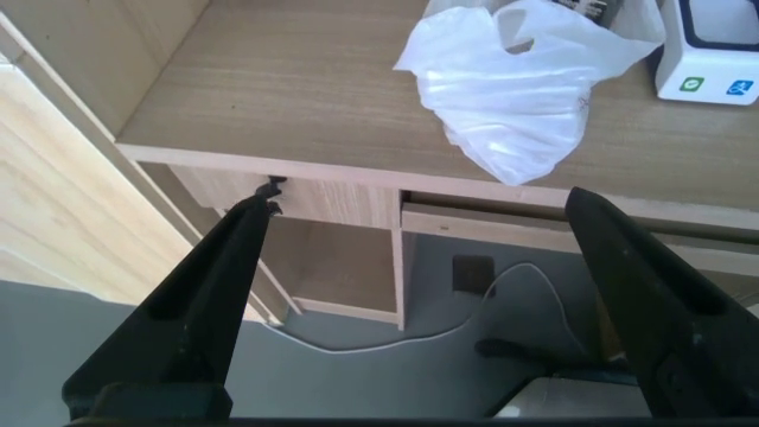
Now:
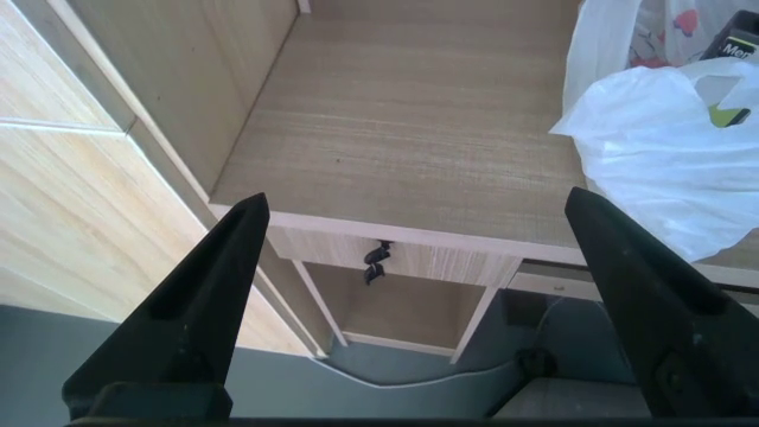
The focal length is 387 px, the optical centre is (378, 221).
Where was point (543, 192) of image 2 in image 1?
[408, 130]
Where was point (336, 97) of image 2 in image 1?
[242, 56]
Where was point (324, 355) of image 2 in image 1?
[279, 322]
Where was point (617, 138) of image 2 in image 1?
[438, 68]
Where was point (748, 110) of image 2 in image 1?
[533, 39]
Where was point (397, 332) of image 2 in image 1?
[344, 297]
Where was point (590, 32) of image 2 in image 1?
out of view
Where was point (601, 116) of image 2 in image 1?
[426, 50]
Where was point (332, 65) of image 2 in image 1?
[244, 29]
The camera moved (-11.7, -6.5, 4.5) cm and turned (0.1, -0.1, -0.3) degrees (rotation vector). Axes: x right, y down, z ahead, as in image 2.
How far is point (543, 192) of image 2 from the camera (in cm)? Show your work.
Match in image 1: (408, 130)
Lens distortion: small
Corrected for the turn = (408, 130) rotated by (-0.1, 0.1, 0.3) degrees = (409, 131)
Parallax in x = 409 - 543 = -134 px
Pixels from centre = 409 - 378 = 31 px
Depth = (focal length * move right - pixels from centre * move ahead) / parallax = (387 * (-11.7) - 31 * 4.5) / (-134) = (-4527.9 - 139.5) / (-134) = -4667.4 / (-134) = 34.8 cm
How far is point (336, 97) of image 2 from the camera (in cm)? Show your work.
Match in image 1: (242, 56)
Lens distortion: small
Corrected for the turn = (242, 56) rotated by (-0.1, 0.1, 0.3) degrees = (244, 56)
Parallax in x = 244 - 336 = -92 px
Pixels from centre = 244 - 378 = -134 px
Depth = (focal length * move right - pixels from centre * move ahead) / parallax = (387 * (-11.7) - (-134) * 4.5) / (-92) = (-4527.9 - (-603)) / (-92) = -3924.9 / (-92) = 42.7 cm
